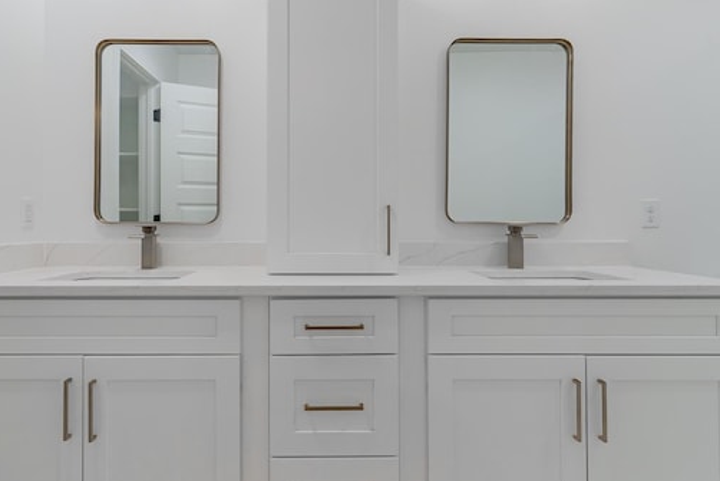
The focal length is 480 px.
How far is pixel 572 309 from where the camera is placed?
1403 millimetres

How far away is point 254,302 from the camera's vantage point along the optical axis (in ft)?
4.48

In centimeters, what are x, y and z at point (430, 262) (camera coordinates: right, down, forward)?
(28, 9, 196)

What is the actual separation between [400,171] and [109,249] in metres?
1.21

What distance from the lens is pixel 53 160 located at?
1.87m

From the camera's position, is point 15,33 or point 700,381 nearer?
point 700,381

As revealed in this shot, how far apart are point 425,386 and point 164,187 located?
125 centimetres

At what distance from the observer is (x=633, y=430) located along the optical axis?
1.41m

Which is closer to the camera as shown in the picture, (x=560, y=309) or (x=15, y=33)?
(x=560, y=309)

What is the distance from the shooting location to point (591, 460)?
4.57 feet

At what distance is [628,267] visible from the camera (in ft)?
6.41

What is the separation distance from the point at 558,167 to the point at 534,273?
455mm

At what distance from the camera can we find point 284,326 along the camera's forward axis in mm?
1364

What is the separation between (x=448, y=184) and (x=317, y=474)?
1151 millimetres

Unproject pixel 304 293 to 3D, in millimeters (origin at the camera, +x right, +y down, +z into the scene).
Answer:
(-157, 149, 1357)

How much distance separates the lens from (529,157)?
196 centimetres

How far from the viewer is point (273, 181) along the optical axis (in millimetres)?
1579

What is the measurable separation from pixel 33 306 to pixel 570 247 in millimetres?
1879

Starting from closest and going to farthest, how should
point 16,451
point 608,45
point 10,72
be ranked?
point 16,451 < point 10,72 < point 608,45

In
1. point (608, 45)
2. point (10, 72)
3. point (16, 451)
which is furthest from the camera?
point (608, 45)

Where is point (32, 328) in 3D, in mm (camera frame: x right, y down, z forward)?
(-913, 244, 1296)

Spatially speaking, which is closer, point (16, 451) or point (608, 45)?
point (16, 451)

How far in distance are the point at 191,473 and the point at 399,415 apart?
0.60 m
